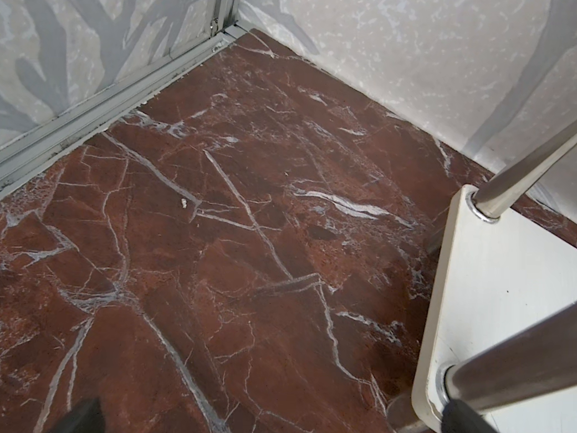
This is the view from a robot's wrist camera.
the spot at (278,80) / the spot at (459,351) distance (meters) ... 0.339
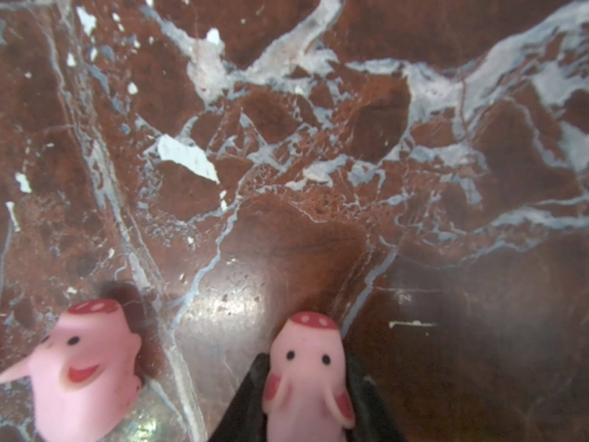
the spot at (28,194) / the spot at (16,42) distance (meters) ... 0.057
